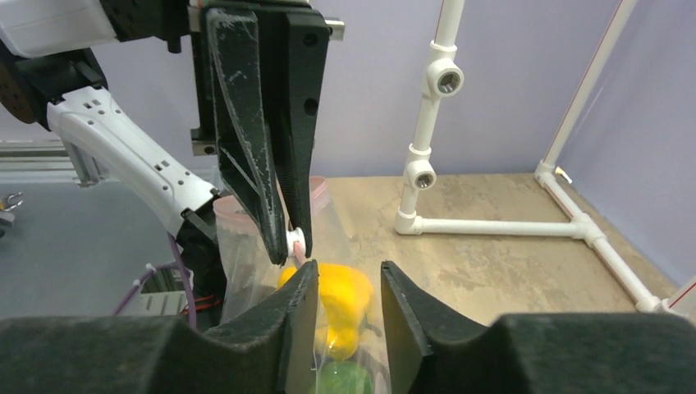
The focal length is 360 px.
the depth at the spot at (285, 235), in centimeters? 18.6 cm.
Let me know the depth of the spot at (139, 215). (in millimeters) 599 mm.
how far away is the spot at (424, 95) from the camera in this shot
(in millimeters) 472 mm.
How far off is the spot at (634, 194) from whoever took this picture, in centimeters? 71.1 cm.
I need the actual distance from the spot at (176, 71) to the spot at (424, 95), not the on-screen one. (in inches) 16.8 in.
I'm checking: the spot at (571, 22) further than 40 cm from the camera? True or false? True.
